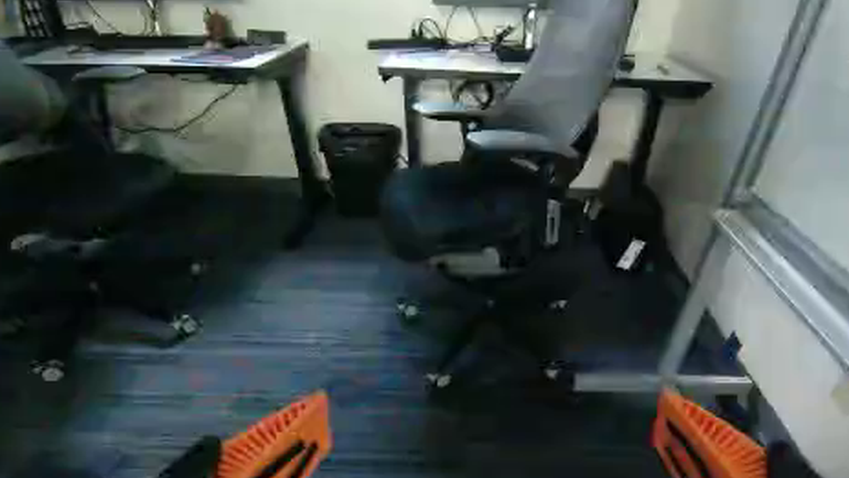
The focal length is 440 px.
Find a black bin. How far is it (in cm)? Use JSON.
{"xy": [359, 152], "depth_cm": 199.5}
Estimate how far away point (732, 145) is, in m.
1.48
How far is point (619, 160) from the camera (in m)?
2.27
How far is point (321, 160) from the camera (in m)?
2.29
